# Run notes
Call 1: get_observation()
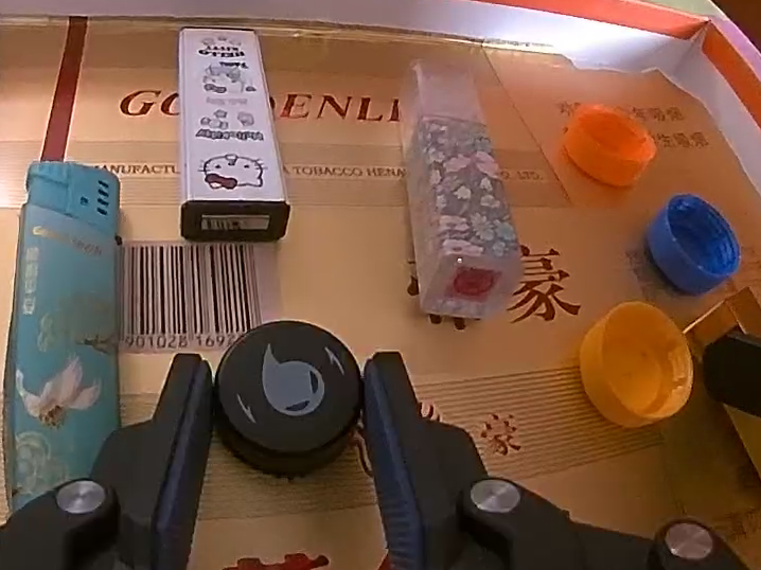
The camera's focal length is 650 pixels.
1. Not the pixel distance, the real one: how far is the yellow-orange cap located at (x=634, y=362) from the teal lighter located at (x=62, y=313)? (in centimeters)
13.1 cm
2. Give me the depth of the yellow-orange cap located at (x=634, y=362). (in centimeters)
13.9 cm
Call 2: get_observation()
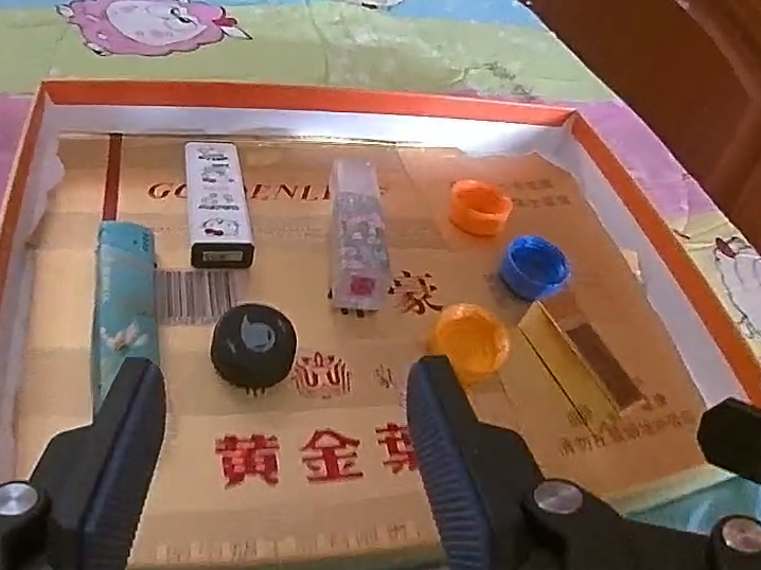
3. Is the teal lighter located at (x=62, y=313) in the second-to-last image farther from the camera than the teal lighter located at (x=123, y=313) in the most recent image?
no
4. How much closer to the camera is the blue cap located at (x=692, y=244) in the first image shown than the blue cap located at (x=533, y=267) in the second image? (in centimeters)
10.9 cm
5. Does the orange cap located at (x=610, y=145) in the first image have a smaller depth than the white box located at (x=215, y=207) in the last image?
yes
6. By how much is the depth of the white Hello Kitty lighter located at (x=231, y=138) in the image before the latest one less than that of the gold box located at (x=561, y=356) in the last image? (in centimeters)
7.9 cm
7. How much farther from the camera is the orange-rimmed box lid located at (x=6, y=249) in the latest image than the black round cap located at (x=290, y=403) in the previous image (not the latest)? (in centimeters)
10.5 cm
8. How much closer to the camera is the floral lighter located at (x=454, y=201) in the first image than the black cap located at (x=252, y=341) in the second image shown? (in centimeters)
7.4 cm
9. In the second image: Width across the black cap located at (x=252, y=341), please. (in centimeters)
2.9 cm
